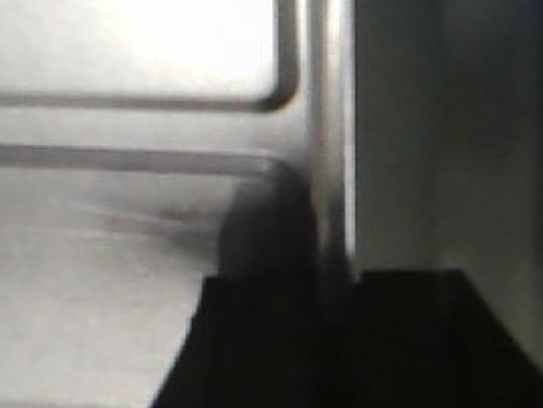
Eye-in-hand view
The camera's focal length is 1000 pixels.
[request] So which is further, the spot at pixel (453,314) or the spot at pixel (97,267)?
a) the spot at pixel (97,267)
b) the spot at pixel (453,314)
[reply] a
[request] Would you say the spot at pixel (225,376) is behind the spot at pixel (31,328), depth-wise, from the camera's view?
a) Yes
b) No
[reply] b
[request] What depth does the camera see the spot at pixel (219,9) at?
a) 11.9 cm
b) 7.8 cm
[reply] a
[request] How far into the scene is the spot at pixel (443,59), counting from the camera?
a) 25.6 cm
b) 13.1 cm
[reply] b
